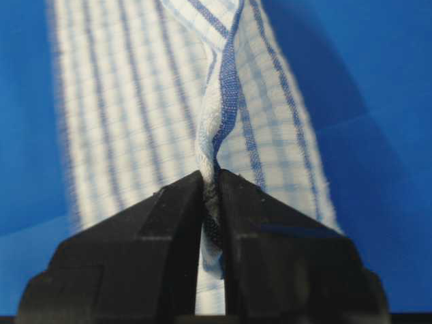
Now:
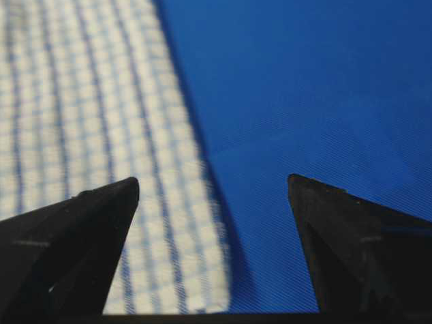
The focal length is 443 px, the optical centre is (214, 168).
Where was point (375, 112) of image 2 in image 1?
out of view
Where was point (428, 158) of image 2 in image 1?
out of view
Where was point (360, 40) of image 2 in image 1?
out of view
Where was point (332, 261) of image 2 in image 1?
on the gripper
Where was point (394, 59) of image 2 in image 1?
out of view
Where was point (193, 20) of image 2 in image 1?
out of view
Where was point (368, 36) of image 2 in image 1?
out of view
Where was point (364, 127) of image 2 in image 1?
out of view
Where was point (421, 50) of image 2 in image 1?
out of view
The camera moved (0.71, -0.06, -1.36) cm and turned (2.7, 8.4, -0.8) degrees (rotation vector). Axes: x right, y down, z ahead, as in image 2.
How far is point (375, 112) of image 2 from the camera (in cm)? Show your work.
Same point in image 1: out of view, so can't triangulate
Depth by eye ≈ 25.2 cm
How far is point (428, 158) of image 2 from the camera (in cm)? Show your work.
Same point in image 1: out of view, so can't triangulate
Depth by eye ≈ 23.6 cm
